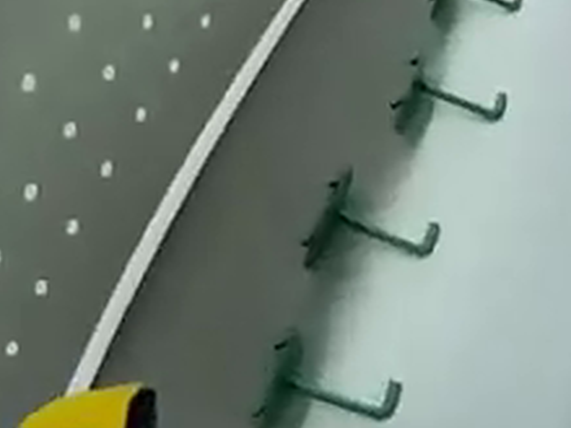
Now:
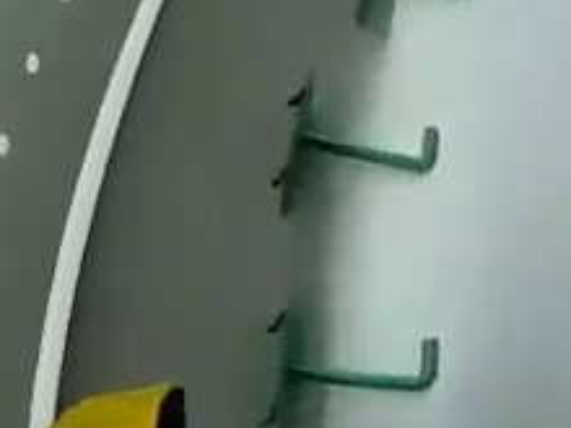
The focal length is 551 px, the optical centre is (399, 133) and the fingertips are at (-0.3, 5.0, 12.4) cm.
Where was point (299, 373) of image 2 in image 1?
[291, 385]
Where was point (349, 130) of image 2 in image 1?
[370, 216]
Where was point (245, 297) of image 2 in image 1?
[263, 322]
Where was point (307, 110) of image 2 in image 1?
[343, 192]
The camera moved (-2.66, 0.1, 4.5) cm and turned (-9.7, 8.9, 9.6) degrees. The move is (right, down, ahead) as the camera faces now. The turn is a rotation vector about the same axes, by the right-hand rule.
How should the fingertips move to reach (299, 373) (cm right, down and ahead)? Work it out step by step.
In image 1: (291, 385)
Lens distortion: too large to triangulate
Depth by eye ≈ 14.4 cm
Right of the camera ≈ -2.9 cm
Down from the camera ≈ 6.8 cm
Offset = (right, down, depth) - fingertips = (-2.9, 6.8, 14.4) - (-0.3, 5.0, 12.4) = (-2.6, 1.8, 2.0) cm
Between the fingers? no
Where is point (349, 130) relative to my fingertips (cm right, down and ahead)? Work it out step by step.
In image 1: (370, 216)
Lens distortion: small
Without the rotation = (370, 216) rotated by (9.7, -8.9, -9.6) degrees = (290, 134)
Disparity in x = 290 - 349 = -59 px
Pixels from centre = 290 - 399 = -109 px
Depth = (focal length × move right - pixels from centre × move ahead) / disparity = (551 × (-2.66) - (-109) × 4.5) / (-59) = (-1465.66 - (-490.5)) / (-59) = -975.16 / (-59) = 16.5 cm
Right of the camera = (x - centre x) × depth / focal length = (349 - 399) × 16.5 / 551 = -1.5 cm
Down from the camera = (y - centre y) × depth / focal length = (130 - 133) × 16.5 / 551 = -0.1 cm
Offset = (right, down, depth) - fingertips = (-1.5, -0.1, 16.5) - (-0.3, 5.0, 12.4) = (-1.2, -5.1, 4.1) cm
Between the fingers? no
